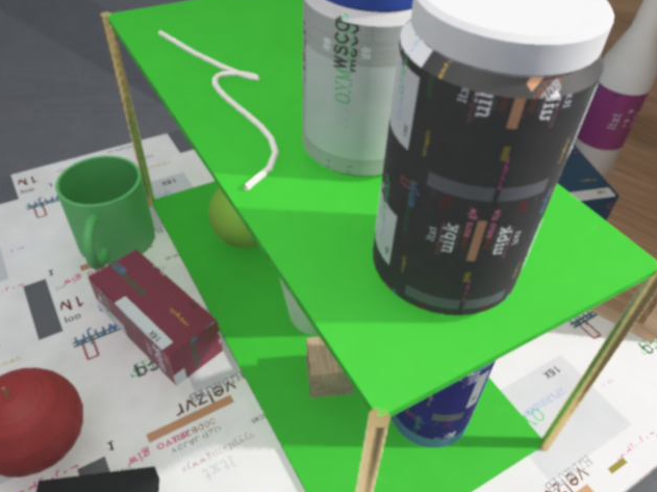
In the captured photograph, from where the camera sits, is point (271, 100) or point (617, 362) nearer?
point (271, 100)

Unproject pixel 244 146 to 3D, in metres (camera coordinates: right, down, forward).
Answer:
(-0.056, -0.066, 0.382)

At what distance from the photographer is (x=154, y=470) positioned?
42.9 cm

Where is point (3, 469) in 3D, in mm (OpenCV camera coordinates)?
(-227, 157, 407)

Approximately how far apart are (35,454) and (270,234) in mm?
246

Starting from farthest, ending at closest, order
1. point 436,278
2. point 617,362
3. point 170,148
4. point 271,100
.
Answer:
point 170,148
point 617,362
point 271,100
point 436,278

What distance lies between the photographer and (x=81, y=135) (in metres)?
2.052

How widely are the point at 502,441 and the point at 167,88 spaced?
0.386 m

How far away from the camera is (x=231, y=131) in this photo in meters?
0.394

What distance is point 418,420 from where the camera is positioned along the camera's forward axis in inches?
17.45

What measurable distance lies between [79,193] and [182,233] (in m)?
0.112

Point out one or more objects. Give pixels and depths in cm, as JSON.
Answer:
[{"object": "mug", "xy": [107, 219], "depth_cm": 56.0}, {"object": "block", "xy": [324, 371], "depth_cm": 47.0}, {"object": "bottle", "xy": [626, 80], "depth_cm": 62.2}]

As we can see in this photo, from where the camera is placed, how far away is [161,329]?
489 millimetres

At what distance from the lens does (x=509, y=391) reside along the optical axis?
1.676 ft

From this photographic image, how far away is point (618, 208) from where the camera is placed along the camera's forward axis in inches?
26.40

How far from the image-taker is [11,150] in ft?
6.487

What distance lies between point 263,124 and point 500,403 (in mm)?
310

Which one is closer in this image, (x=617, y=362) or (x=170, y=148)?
(x=617, y=362)
